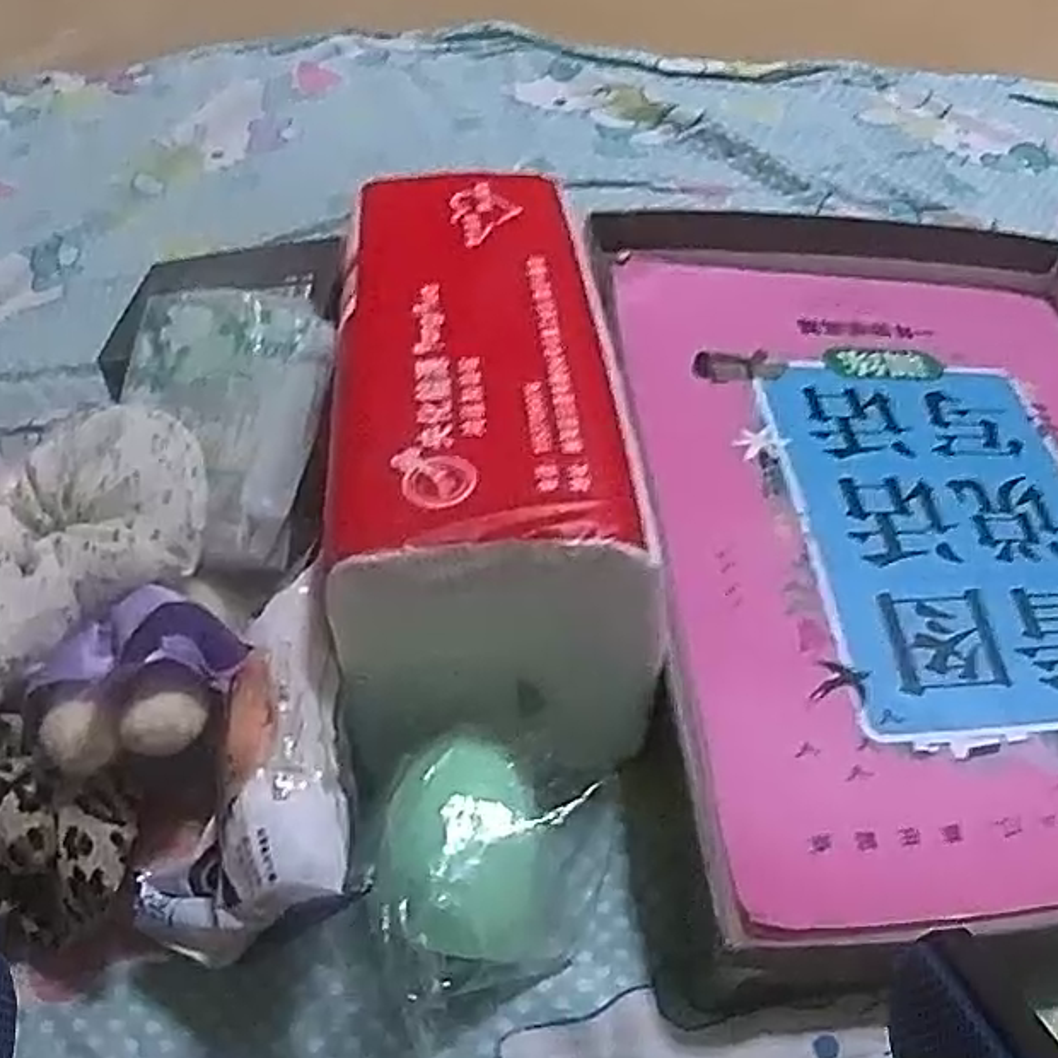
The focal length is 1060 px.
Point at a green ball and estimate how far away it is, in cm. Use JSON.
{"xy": [456, 889], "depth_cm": 22.7}
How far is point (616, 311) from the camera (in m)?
0.392
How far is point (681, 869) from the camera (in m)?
0.257
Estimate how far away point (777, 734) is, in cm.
27.9
